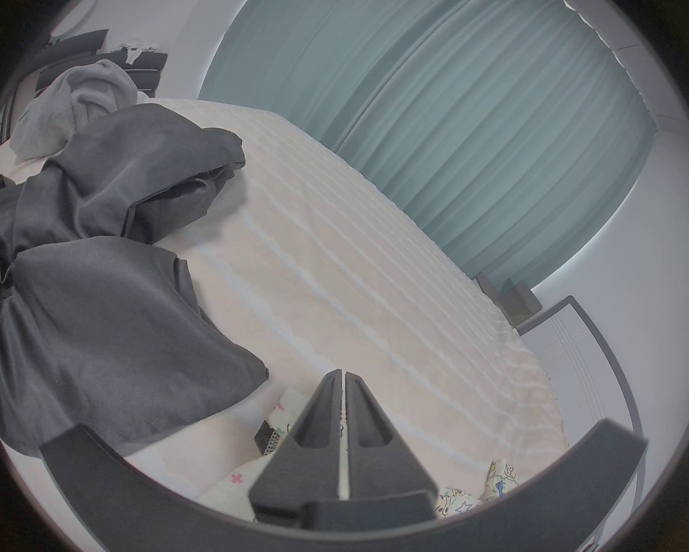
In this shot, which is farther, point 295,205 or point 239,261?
point 295,205

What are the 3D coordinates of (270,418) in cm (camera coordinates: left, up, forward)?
(5.5, -10.5, 11.4)

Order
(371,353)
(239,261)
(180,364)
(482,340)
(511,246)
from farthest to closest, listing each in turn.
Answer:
(511,246), (482,340), (371,353), (239,261), (180,364)

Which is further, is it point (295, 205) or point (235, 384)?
point (295, 205)

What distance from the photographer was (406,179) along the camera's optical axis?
1056 millimetres

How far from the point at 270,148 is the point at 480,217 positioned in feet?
3.960

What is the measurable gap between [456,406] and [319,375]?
25.1 centimetres

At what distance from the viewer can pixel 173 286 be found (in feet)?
0.300

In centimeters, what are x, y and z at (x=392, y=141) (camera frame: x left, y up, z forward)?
(-28.8, 79.5, 96.4)

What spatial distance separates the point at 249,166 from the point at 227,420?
0.405m

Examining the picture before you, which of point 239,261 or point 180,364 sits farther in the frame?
point 239,261

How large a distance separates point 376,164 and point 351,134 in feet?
0.816

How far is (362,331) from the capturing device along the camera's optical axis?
235mm

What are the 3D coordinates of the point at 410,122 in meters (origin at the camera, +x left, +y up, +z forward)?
(-0.381, 0.885, 0.873)

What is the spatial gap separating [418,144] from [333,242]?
3.381ft

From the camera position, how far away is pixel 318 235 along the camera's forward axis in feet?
1.021

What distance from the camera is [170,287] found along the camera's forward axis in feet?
0.274

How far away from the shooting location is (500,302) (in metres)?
1.049

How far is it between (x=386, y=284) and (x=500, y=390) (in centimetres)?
44.6

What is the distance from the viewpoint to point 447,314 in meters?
0.438

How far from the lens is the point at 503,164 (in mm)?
803

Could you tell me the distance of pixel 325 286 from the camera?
24.8 centimetres

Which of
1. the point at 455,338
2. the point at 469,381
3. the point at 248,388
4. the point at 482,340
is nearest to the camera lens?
the point at 248,388
